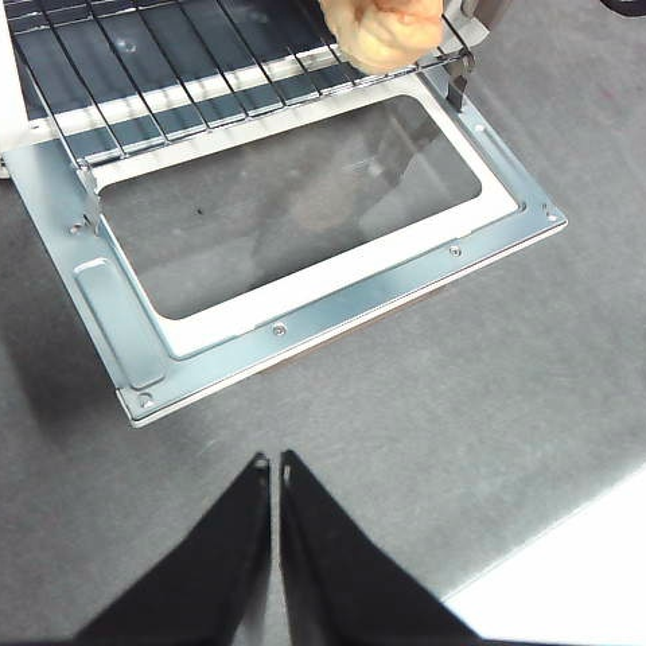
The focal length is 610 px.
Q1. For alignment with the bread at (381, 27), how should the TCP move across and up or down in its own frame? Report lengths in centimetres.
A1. right by 5.3 centimetres / up by 10.3 centimetres

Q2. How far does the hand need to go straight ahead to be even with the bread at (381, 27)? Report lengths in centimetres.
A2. about 22.7 centimetres

